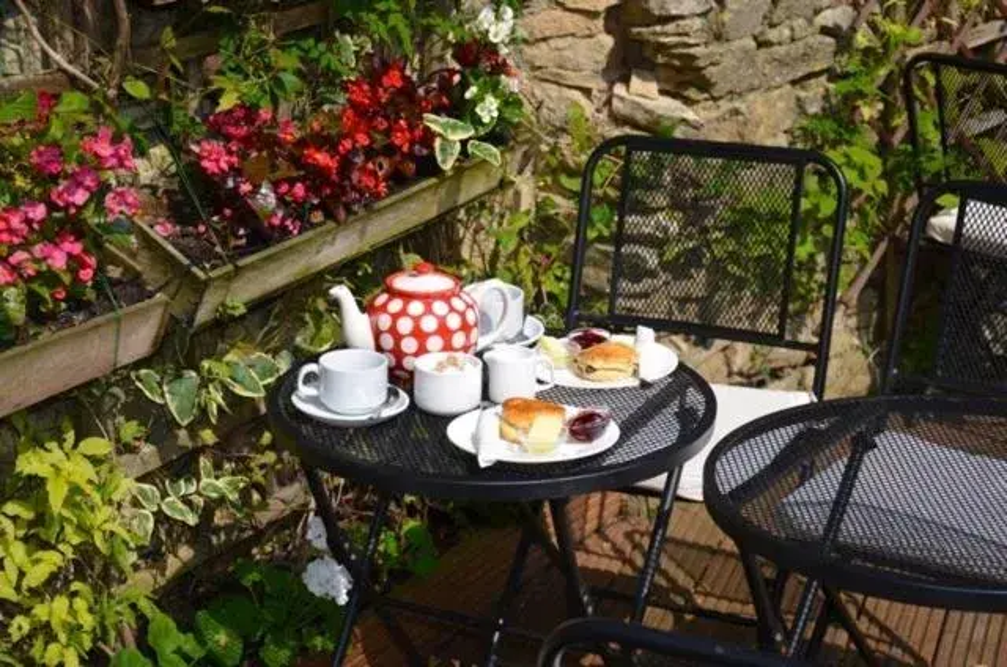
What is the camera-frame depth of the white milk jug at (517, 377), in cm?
268.2
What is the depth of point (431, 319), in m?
2.73
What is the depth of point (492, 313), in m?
2.92
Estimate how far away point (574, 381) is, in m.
2.86
